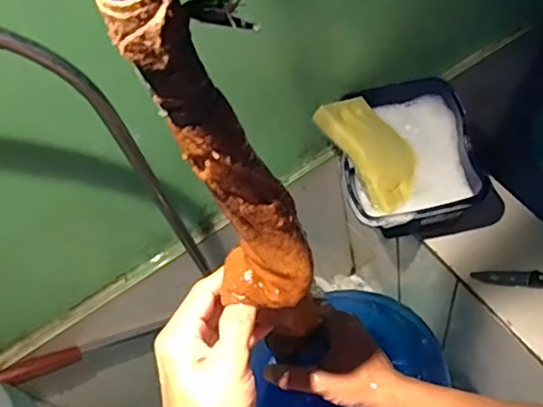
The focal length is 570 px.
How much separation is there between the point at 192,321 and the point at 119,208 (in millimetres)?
328

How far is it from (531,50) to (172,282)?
2.247 feet

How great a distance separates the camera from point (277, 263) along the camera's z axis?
1.216 ft

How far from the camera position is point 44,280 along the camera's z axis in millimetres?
703

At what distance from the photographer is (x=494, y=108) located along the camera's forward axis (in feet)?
3.165

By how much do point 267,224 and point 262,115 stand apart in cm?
42.0

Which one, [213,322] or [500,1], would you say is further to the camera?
[500,1]

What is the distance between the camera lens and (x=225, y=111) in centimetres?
30.4

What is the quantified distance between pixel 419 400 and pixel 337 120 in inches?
13.52

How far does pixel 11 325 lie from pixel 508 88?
2.655 feet

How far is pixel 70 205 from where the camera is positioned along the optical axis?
660 mm

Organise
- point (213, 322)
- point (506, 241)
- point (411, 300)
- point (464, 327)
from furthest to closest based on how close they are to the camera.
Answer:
point (411, 300) > point (464, 327) > point (506, 241) > point (213, 322)

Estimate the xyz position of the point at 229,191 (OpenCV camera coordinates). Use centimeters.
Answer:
(-2.0, -0.6, 32.8)

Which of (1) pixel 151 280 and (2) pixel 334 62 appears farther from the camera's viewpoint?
(1) pixel 151 280

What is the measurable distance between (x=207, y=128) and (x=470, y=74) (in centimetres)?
76.4

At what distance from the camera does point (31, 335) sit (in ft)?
2.386

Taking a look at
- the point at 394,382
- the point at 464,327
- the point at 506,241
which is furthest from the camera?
the point at 464,327

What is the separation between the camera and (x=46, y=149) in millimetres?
584

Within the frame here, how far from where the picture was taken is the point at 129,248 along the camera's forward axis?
28.86 inches

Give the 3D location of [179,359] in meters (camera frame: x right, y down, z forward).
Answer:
(-0.054, 0.099, 0.372)

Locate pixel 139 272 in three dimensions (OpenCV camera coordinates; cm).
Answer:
(-15.4, 8.9, 75.9)

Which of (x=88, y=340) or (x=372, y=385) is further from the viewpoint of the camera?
(x=88, y=340)

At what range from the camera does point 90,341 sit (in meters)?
0.772
